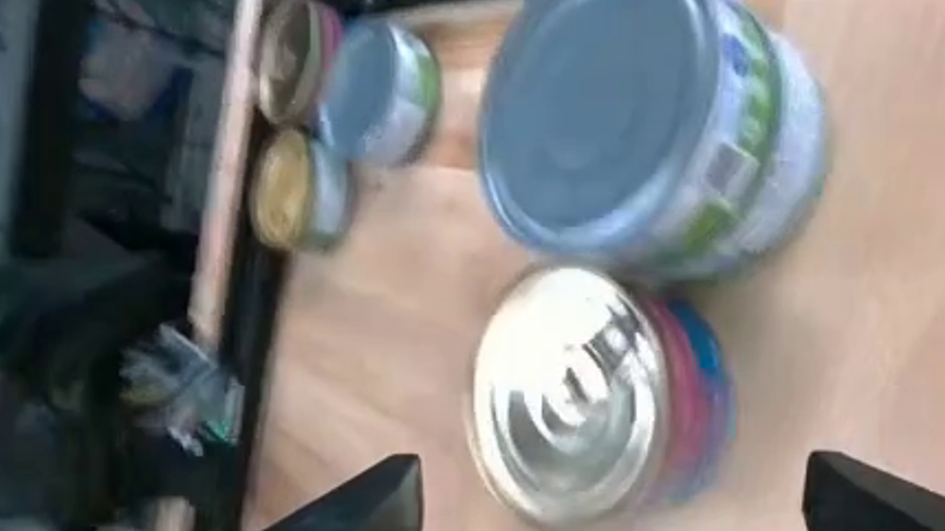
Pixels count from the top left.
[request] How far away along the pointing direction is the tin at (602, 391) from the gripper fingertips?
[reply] approximately 10.2 cm
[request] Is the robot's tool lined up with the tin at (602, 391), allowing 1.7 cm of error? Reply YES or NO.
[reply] NO
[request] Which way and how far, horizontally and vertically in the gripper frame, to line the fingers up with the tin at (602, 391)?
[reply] 0.4 cm to the right, 2.8 cm down
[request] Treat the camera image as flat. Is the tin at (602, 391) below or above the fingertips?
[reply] above
